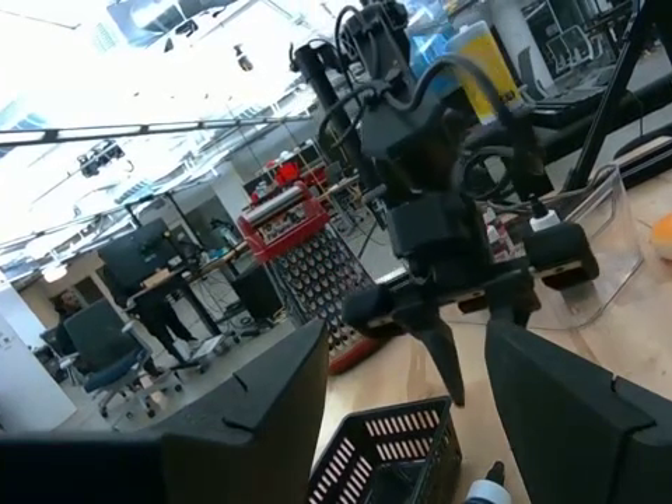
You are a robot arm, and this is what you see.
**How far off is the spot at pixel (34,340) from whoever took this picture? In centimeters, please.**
457.2 centimeters.

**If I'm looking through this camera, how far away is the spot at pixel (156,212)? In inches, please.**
198.0 inches.

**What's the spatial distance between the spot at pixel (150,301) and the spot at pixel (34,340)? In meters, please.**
1.542 meters.

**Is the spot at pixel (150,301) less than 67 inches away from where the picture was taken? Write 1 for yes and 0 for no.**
0

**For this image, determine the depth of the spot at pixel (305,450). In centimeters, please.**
8.2 centimeters.

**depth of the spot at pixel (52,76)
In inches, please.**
159.2 inches.

